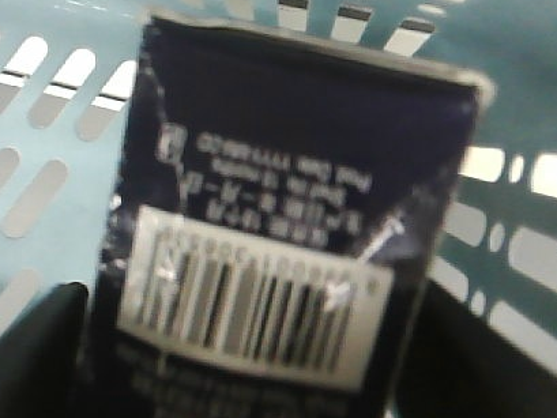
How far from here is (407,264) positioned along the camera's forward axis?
81mm

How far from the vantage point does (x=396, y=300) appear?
0.266 feet

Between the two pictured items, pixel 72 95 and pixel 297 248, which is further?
pixel 72 95

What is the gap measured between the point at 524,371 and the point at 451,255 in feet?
0.329

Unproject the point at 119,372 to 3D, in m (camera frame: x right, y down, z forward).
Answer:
(-0.019, 0.020, 0.083)

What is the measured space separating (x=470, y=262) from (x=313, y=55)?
0.113m

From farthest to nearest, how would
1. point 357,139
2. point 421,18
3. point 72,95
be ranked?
point 72,95
point 421,18
point 357,139

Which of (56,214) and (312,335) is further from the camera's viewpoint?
(56,214)

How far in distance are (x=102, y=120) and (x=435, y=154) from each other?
6.73 inches

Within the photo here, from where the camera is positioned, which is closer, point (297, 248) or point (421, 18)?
point (297, 248)

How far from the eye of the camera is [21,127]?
0.756 feet

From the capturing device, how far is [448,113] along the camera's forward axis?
77 mm

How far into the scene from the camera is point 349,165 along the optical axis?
7.8cm

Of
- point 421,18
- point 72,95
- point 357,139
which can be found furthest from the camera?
point 72,95

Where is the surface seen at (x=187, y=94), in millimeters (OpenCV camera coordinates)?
(-11, -13, 77)

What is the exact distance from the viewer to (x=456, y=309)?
0.353ft

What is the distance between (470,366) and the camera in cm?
9.4

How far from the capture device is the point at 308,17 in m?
0.175

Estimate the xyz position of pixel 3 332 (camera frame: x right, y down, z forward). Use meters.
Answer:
(-0.038, 0.017, 0.093)

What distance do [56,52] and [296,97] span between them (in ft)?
0.568

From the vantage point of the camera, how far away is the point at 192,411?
3.25 inches

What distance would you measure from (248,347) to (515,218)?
0.304ft
